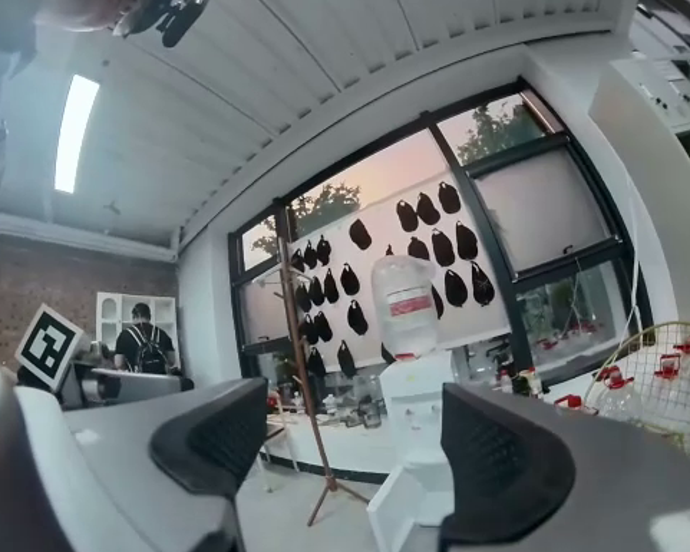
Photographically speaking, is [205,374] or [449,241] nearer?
[449,241]

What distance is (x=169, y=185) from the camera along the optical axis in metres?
2.014

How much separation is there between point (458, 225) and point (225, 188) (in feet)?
7.963

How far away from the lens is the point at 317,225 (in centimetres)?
205.2

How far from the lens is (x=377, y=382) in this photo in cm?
145.0

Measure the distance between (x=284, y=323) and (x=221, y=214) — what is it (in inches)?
60.69

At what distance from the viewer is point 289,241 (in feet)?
7.228

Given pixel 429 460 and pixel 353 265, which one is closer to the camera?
pixel 429 460

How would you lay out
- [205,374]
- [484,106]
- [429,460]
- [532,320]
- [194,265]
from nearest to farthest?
[429,460], [532,320], [484,106], [205,374], [194,265]

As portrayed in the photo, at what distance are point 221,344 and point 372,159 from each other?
249.5 centimetres

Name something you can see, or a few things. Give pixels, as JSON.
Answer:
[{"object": "open door", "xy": [396, 508]}]

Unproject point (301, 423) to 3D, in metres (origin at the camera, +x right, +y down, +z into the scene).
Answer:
(-0.362, 1.233, 1.589)

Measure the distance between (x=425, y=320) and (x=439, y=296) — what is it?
619 millimetres

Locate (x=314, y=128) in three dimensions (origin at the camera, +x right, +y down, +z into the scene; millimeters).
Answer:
(-263, -1285, 1677)

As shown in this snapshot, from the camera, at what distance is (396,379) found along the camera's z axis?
32.72 inches

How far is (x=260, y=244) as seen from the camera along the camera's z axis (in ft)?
8.037

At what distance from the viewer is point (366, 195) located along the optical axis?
181.7 centimetres

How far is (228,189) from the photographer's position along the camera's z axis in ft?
7.305
